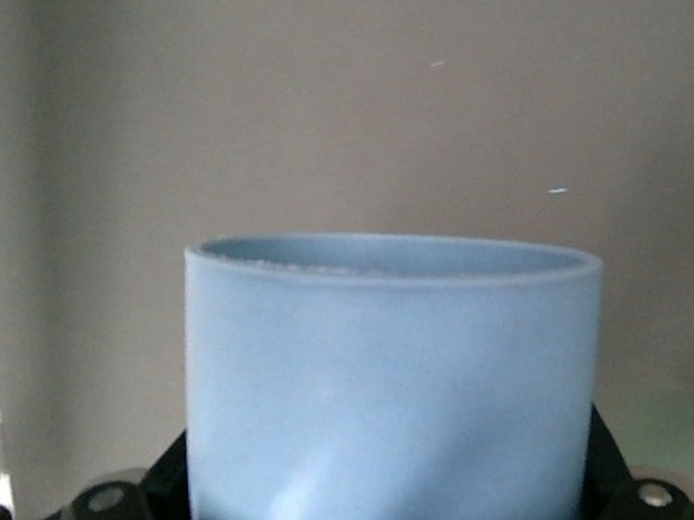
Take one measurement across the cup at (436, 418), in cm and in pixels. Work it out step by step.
Real size ≈ 6.6 cm
Edge pixels: (187, 418), (588, 418)
Size in the image = 588 − 187 = 401 px
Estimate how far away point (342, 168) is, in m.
0.653
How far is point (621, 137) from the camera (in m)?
0.566
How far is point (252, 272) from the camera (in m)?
0.093
